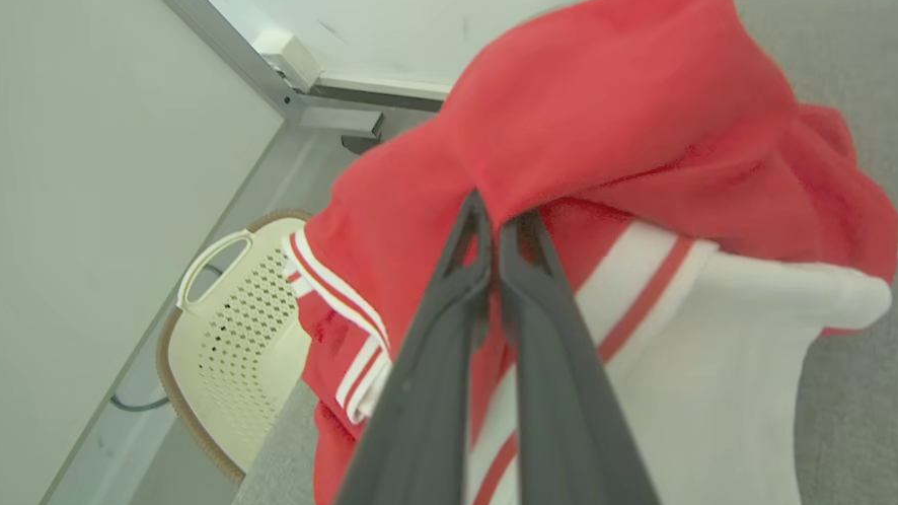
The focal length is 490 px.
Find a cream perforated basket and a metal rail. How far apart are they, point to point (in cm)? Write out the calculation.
Cream perforated basket: at (240, 341), depth ≈ 66.5 cm
Metal rail: at (216, 31), depth ≈ 69.5 cm
Difference across the image ≈ 44.0 cm
Depth difference = 69.5 - 66.5 = 3.0 cm
Total distance = √(difference across the image² + depth difference²) = √(44.0² + 3.0²) = 44.1 cm
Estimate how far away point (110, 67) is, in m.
0.594
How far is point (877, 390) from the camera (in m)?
0.161
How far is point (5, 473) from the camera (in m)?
0.556
